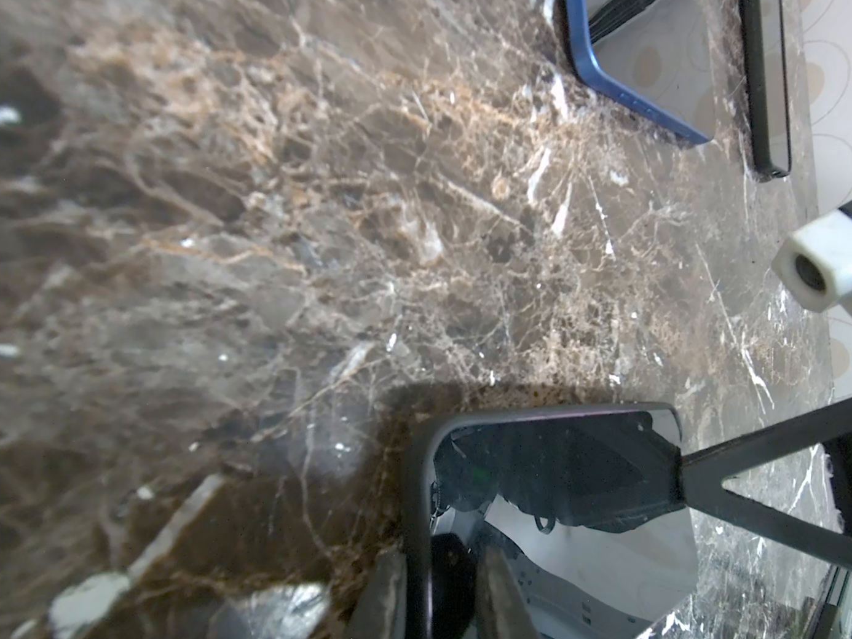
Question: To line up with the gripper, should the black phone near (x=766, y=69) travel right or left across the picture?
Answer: Left

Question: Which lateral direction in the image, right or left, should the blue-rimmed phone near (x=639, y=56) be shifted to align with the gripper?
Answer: Left

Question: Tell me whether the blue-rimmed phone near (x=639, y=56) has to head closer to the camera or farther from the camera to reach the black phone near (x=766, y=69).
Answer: Farther

